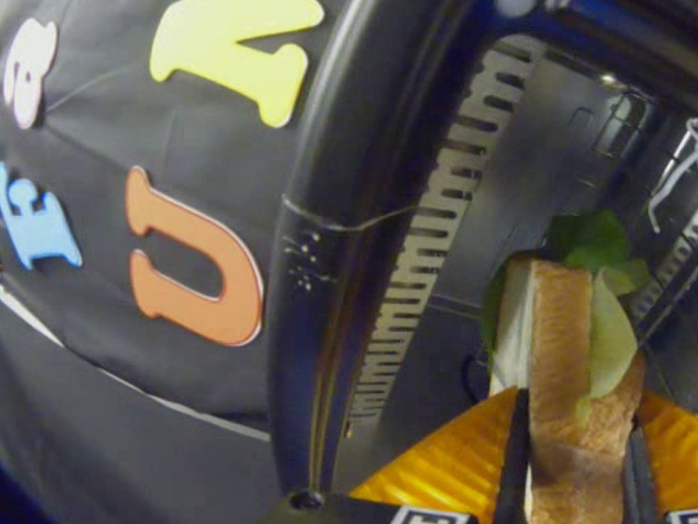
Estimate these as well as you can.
The sandwich at (563, 386) lies at roughly 4.3 inches from the camera.
Along the camera's viewing axis, the spot at (265, 46) is 18.8 inches out.
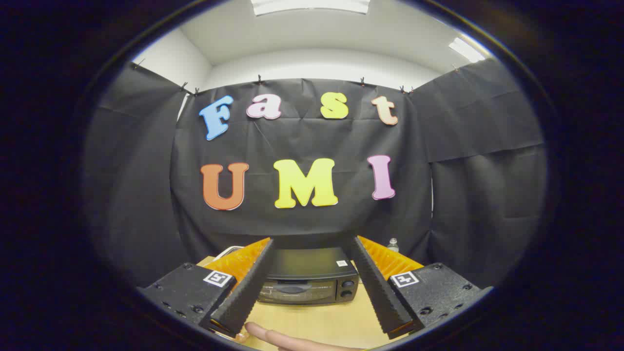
The spot at (236, 247) lies at roughly 23.1 inches from the camera.
Along the camera's viewing axis, the black toaster oven at (307, 278) is 13.9 inches out.
